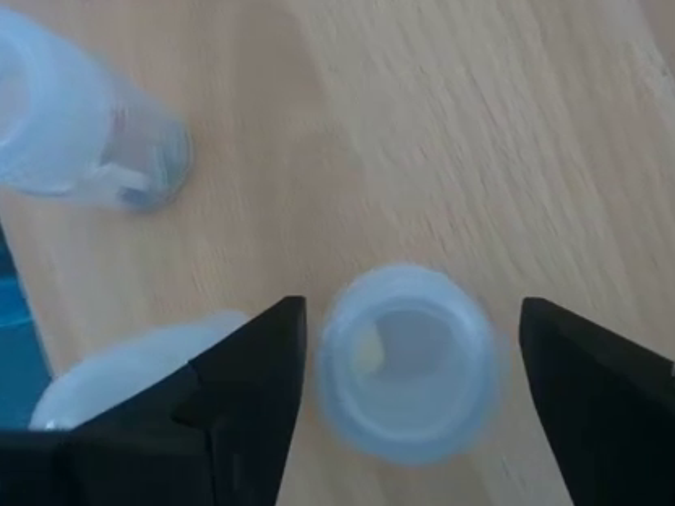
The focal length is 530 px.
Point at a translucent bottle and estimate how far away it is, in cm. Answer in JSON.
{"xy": [21, 119], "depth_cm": 9.2}
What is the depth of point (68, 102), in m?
0.10
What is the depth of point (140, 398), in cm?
6.4
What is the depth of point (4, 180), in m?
0.10
